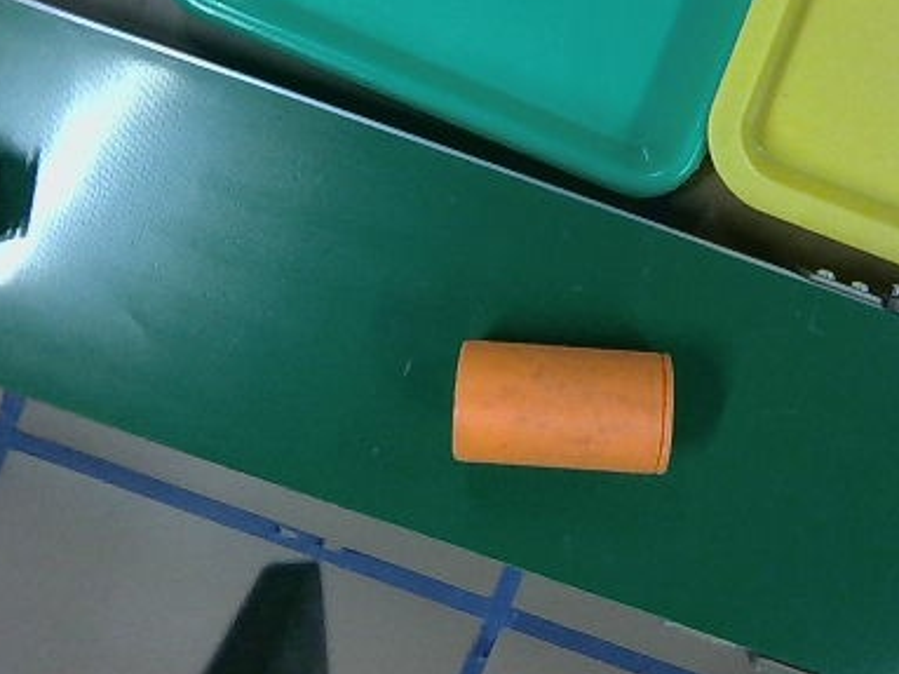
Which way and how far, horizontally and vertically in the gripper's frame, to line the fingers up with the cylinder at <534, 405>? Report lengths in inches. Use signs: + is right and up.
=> [-1.0, -1.9]
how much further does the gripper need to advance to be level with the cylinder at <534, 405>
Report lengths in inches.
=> 9.9
